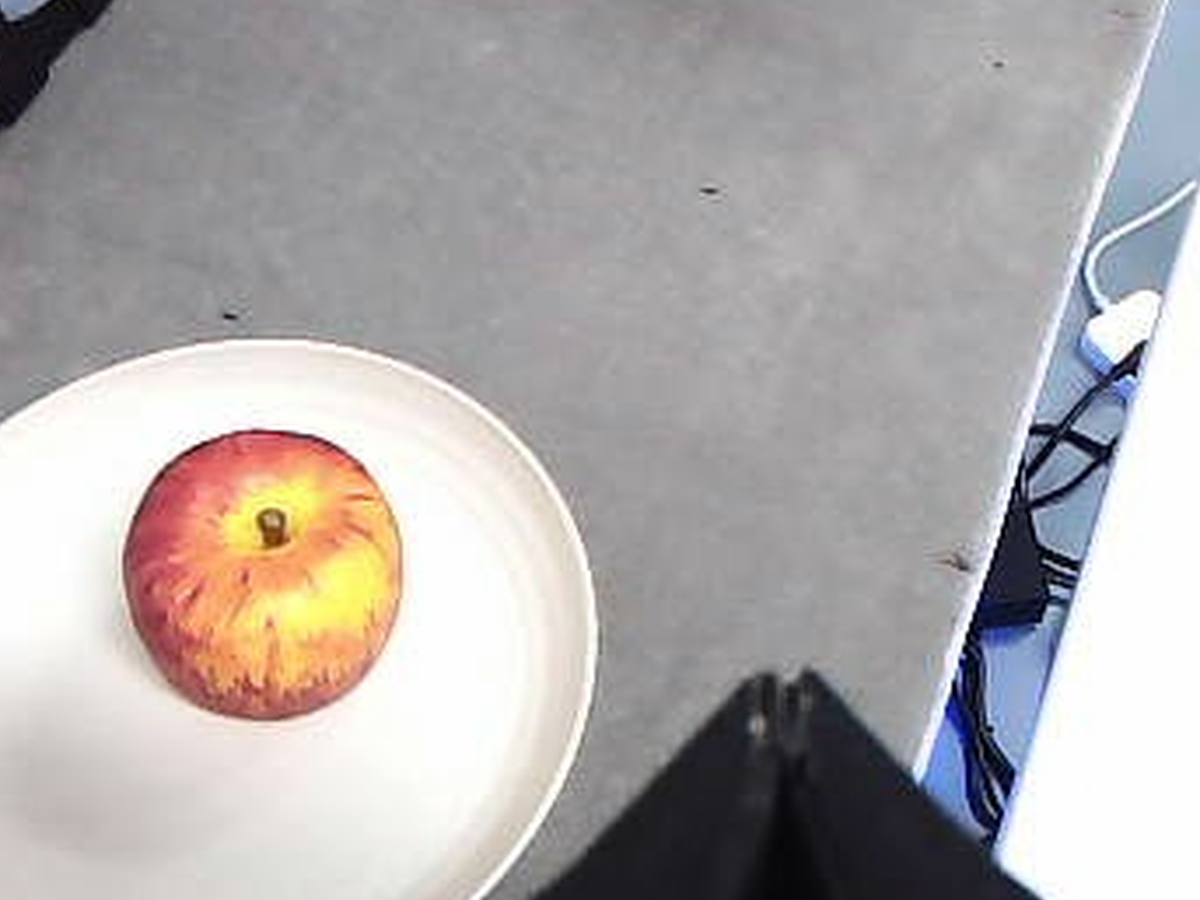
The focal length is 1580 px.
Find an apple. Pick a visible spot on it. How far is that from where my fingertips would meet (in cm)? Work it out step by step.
Where the fingertips would meet: pixel (780, 727), depth ≈ 13.3 cm
Apple: pixel (260, 541), depth ≈ 42.7 cm
Ahead = object depth - fingertip depth = 42.7 - 13.3 = 29.4 cm
Right of the fingertips ≈ -14.0 cm
Down from the fingertips ≈ 0.9 cm
Distance = √(ahead² + right² + down²) = √(29.4² + (-14.0)² + 0.9²) = 32.6 cm
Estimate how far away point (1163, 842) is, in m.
0.46
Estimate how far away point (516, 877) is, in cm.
43.6
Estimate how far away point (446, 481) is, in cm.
48.2
